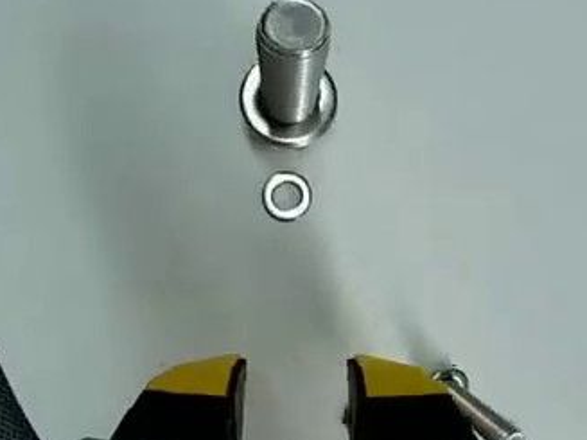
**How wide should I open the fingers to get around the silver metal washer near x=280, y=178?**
Something like 1.9 centimetres.

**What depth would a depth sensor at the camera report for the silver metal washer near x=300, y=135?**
Depth: 13.9 centimetres.

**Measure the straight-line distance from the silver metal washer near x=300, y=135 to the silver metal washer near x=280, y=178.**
2.2 centimetres or so.

